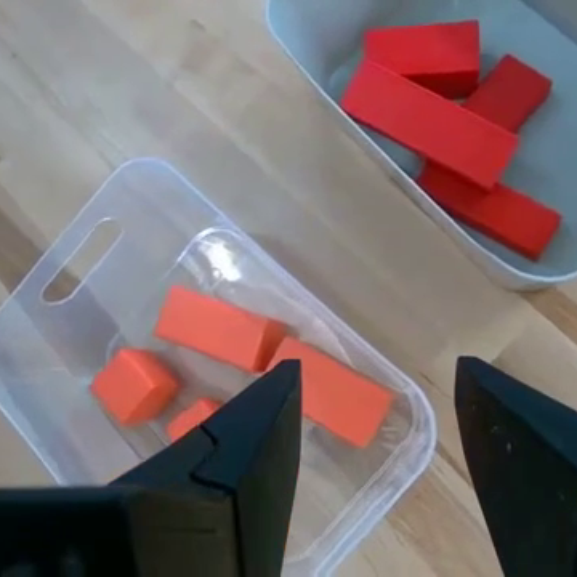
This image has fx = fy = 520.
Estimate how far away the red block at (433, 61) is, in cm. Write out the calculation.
Physical size: about 5.2 cm
Endpoints: (382, 65), (479, 58)
Size in pixels = sqrt((479 - 382)^2 + (65 - 58)^2) = 97 px
Distance = focal length * physical size / size in pixels = 520 * 5.2 / 97 = 27.9 cm
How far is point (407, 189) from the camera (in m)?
0.278
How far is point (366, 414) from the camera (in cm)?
25.7
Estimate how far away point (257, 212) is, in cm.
32.4
